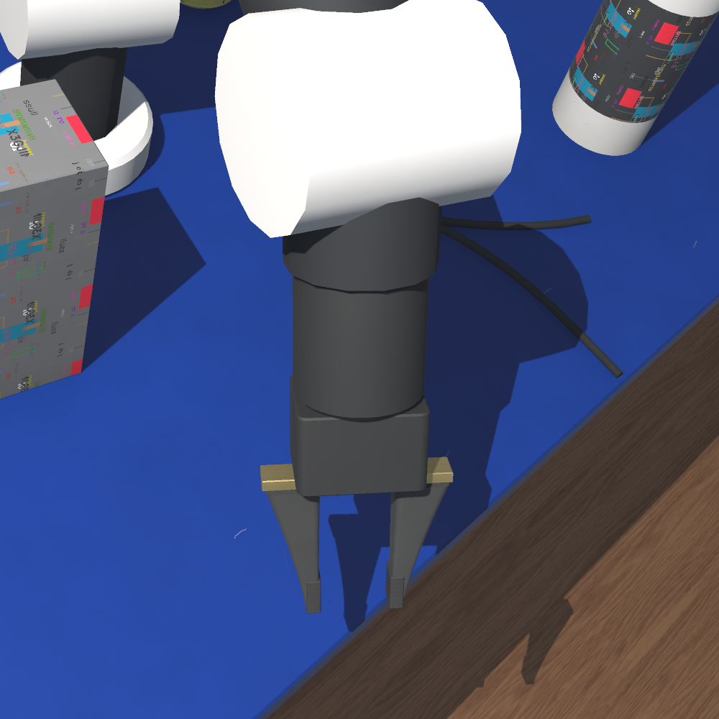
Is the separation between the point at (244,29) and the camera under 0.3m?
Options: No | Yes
No
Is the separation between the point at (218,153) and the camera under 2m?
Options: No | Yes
Yes
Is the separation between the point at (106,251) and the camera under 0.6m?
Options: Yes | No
No
